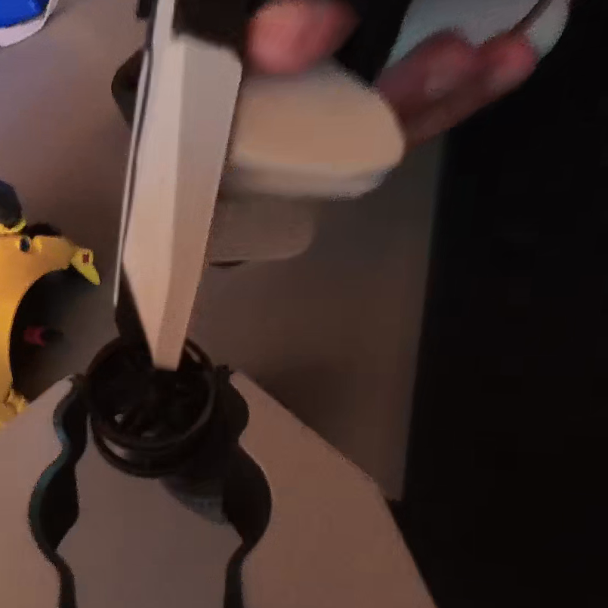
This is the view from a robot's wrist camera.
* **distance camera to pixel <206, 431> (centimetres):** 13.3
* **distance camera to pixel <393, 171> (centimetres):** 26.2
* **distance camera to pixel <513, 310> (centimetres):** 18.7
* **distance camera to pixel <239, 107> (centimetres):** 14.3
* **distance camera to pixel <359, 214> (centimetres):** 25.4
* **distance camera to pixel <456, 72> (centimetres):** 18.4
